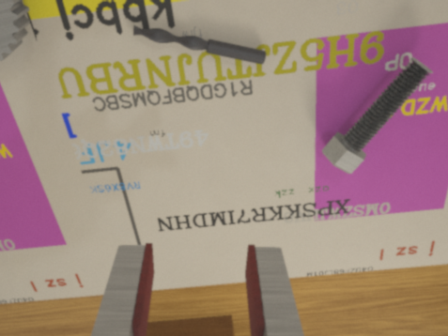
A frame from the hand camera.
> how far till the fingertips are even with the drill bit
(in cm) A rough figure will do. Answer in JSON.
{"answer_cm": 18}
> How far do the fingertips need to slide left or right to match up with the bolt in cm? A rough figure will do. Answer in JSON. Count right as positive.
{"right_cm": 11}
> Still short of the bolt after the jaws advance 10 centimeters straight ahead? Answer in JSON.
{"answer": true}
